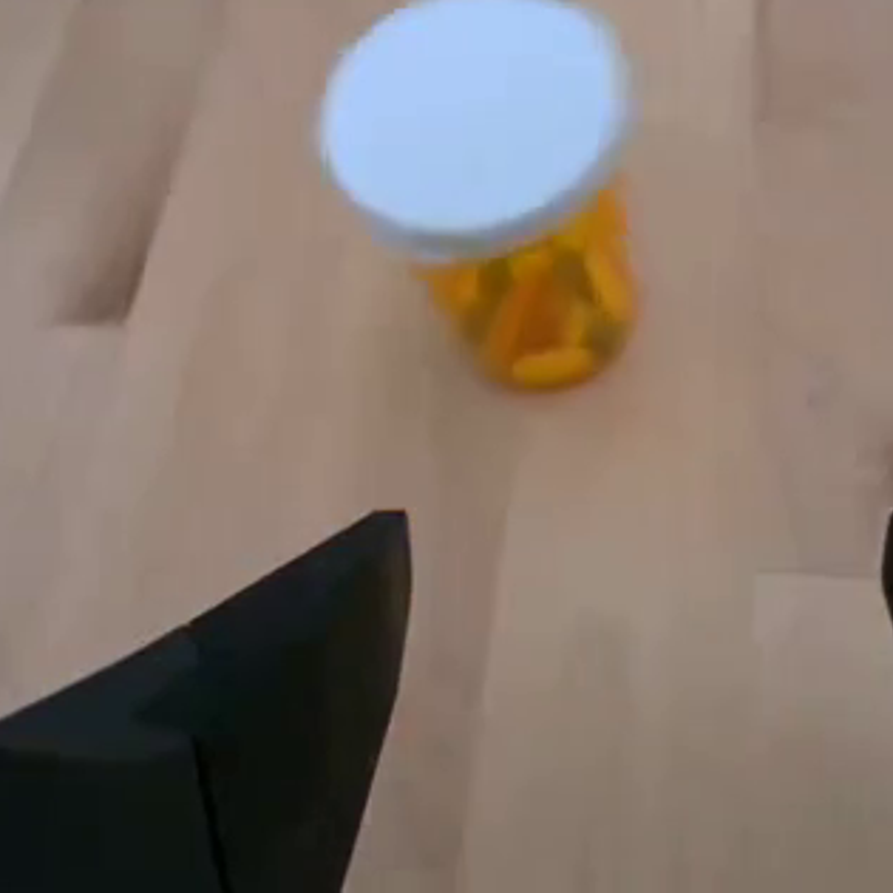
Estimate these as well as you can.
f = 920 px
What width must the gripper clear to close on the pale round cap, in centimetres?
about 4.6 centimetres

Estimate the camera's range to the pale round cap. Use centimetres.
about 13.3 centimetres

